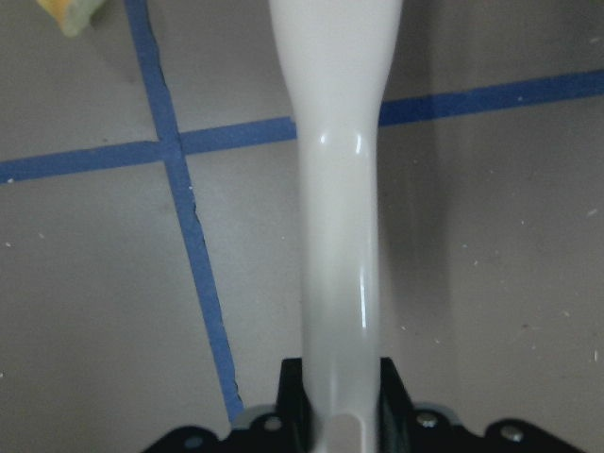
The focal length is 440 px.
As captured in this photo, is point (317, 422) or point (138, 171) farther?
point (138, 171)

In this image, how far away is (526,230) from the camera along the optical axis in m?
0.197

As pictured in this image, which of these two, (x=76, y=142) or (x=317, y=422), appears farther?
(x=76, y=142)

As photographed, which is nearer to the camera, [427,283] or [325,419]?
[325,419]

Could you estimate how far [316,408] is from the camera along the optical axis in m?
0.126

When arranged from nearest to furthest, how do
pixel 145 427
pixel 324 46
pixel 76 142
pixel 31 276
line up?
pixel 324 46, pixel 76 142, pixel 31 276, pixel 145 427

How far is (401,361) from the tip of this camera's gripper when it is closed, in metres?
0.076

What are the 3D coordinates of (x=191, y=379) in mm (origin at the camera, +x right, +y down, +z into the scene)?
(-61, 82, 237)

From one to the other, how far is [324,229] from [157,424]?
19.0cm

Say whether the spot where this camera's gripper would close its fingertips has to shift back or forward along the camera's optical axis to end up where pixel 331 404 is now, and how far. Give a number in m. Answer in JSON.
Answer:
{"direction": "back", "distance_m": 0.035}

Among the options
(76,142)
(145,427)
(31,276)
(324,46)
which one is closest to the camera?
(324,46)

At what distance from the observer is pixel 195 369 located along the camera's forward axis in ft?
0.769

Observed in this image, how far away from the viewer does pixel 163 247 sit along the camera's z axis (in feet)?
0.693

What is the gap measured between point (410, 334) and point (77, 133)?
0.599 ft

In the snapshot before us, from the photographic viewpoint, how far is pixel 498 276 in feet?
0.674

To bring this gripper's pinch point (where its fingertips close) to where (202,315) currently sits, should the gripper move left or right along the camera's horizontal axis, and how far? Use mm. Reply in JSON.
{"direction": "left", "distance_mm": 64}

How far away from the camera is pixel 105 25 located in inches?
7.04

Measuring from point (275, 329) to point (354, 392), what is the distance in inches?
4.03

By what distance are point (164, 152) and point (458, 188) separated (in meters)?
0.131

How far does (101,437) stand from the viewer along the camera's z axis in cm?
25.5

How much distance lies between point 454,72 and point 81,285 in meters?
0.201

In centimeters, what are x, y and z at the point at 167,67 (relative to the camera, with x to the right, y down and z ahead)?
(-5.7, -6.7, 18.3)

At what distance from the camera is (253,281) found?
21.4 centimetres

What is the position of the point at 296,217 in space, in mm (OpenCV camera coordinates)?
(-3, -5, 202)

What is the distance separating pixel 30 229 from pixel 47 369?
0.083m

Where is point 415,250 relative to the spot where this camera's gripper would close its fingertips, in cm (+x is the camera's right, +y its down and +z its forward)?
(4.0, -4.7, 4.3)

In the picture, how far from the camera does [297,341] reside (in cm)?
22.5
